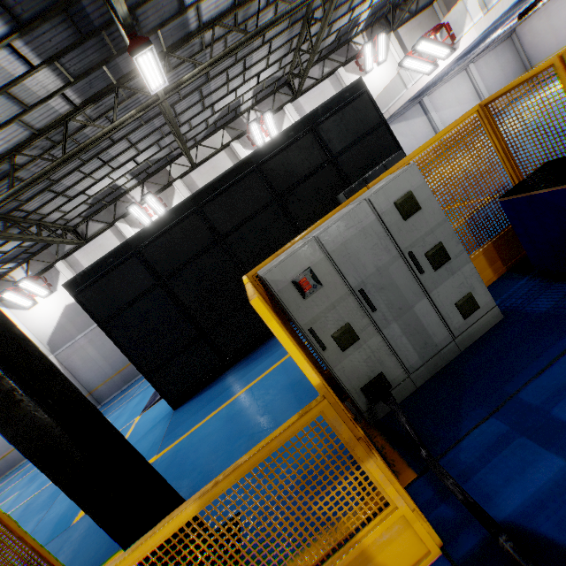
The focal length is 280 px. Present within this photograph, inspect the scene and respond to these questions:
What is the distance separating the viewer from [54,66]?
738cm

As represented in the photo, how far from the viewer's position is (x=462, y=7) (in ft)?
34.3

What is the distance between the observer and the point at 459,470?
2369 millimetres

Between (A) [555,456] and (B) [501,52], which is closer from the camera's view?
(A) [555,456]

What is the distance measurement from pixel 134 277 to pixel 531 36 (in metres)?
28.0

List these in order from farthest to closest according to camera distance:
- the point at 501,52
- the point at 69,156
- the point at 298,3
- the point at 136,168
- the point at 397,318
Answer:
the point at 501,52 > the point at 136,168 > the point at 298,3 > the point at 69,156 > the point at 397,318

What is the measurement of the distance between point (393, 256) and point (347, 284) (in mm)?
614

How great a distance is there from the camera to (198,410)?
700cm

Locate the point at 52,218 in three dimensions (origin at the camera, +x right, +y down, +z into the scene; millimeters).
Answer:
(-11308, -3147, 13891)

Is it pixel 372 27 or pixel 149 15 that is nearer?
pixel 149 15

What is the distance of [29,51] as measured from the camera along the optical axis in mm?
6688

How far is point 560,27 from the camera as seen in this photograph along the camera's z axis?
17.2 m

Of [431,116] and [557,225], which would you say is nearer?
[557,225]

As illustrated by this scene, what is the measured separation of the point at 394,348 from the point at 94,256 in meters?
18.0

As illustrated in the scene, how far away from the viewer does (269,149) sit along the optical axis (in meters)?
7.88

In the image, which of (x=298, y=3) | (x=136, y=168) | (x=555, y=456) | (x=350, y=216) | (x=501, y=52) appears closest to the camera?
(x=555, y=456)

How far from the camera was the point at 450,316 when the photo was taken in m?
3.32

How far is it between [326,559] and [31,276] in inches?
766

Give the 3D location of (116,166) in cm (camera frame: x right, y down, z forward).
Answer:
(-791, -552, 1343)

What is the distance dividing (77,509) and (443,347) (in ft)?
27.9

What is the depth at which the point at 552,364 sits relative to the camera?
2.63 m

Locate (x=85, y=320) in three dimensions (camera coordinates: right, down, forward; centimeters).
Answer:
(-1156, 220, 1655)

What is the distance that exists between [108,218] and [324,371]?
17031 millimetres
